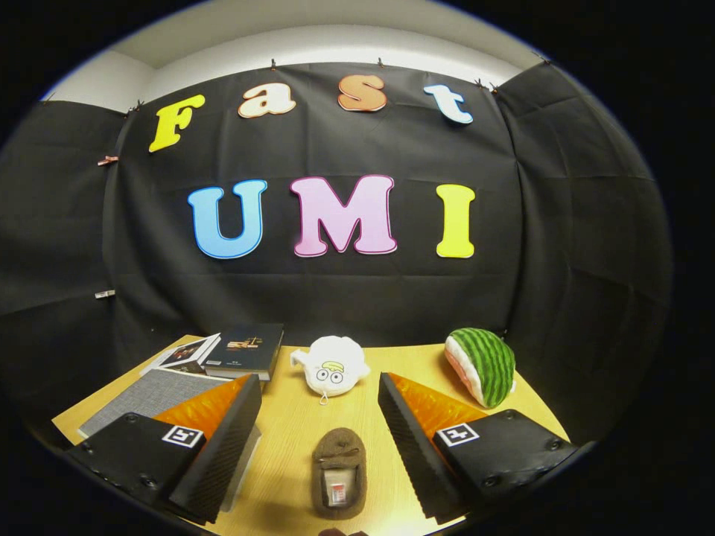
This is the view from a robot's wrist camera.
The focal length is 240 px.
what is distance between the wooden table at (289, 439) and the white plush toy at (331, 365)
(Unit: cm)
22.4
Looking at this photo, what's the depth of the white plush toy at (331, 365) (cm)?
52.2
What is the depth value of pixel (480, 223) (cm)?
85.0
